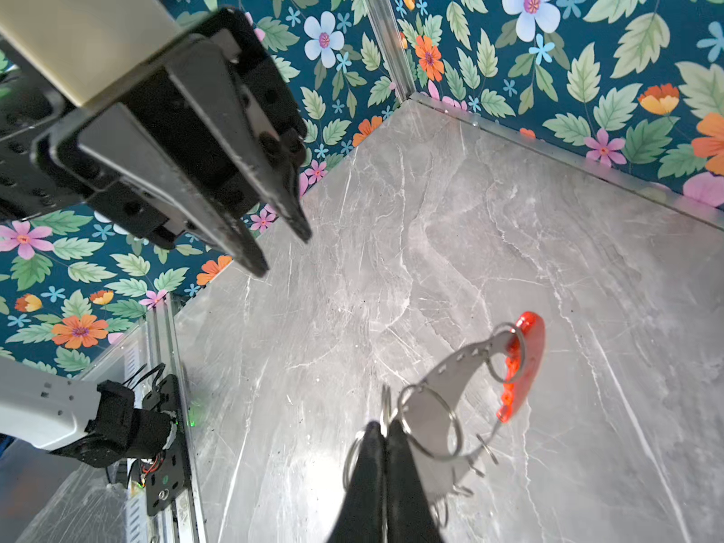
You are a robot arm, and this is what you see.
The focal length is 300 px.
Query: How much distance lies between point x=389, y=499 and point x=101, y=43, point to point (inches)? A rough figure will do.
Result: I get 7 inches.
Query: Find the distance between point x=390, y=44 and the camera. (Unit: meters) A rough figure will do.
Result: About 0.65 meters from the camera.
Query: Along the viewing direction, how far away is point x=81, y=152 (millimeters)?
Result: Maybe 122 millimeters.
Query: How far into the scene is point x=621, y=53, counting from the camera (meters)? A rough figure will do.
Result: Roughly 0.32 meters.
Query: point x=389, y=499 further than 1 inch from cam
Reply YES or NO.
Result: YES
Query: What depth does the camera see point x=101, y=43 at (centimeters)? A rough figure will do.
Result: 12 centimeters.
